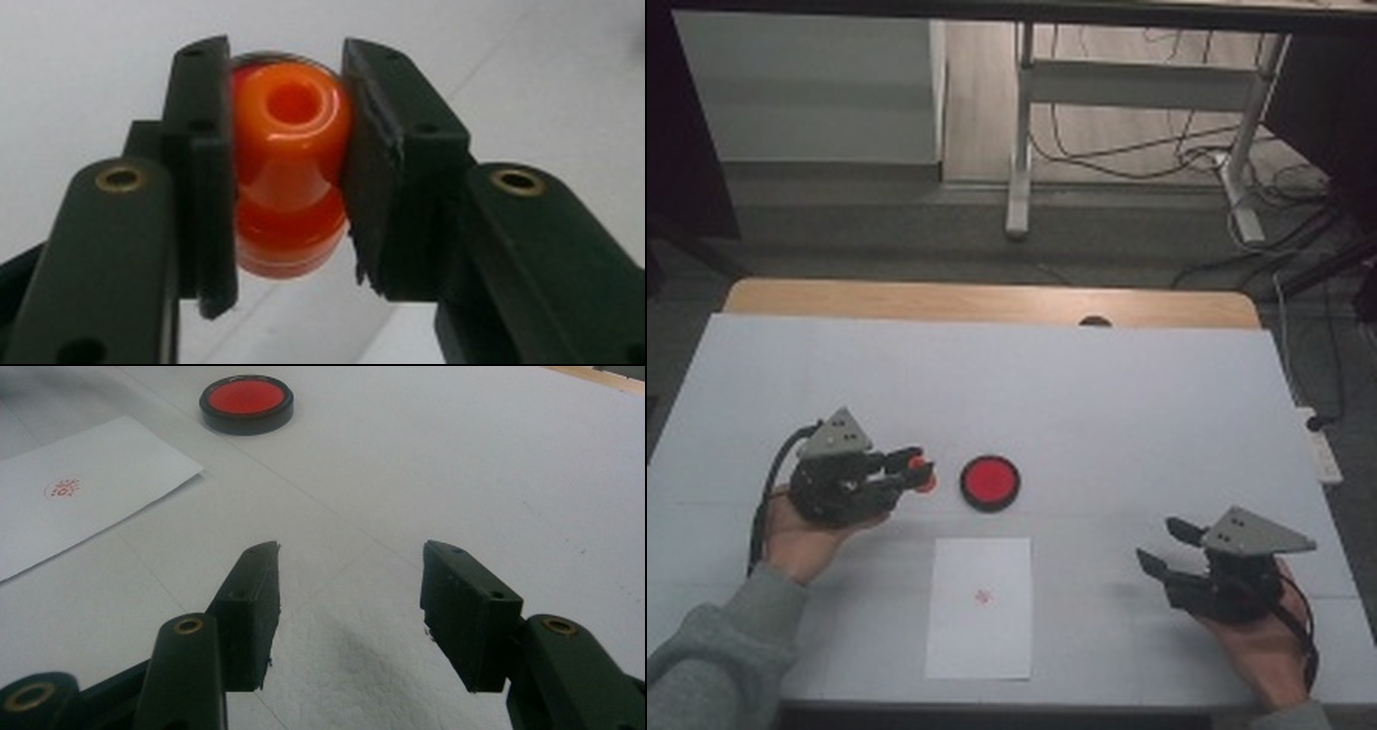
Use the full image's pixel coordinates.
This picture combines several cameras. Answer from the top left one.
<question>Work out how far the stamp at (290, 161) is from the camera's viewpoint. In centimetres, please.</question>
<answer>9.8 cm</answer>
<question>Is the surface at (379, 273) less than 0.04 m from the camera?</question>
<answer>No</answer>
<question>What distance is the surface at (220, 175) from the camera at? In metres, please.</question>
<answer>0.079 m</answer>
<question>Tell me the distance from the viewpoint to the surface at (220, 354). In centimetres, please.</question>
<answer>17.2 cm</answer>
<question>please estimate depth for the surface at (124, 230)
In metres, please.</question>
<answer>0.064 m</answer>
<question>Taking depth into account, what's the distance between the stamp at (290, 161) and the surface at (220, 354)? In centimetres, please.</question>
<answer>9.4 cm</answer>
